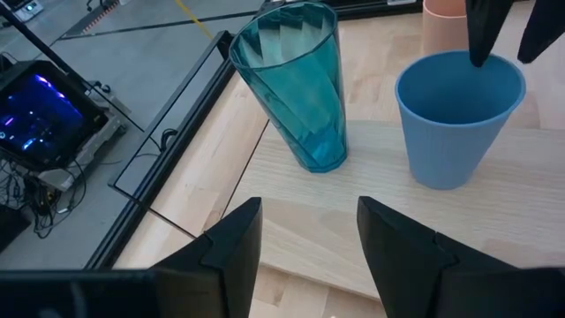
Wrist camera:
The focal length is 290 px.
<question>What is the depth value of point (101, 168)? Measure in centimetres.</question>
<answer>Roughly 192.4 cm.</answer>
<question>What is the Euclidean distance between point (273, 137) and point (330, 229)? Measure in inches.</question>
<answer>Roughly 6.1 in.</answer>
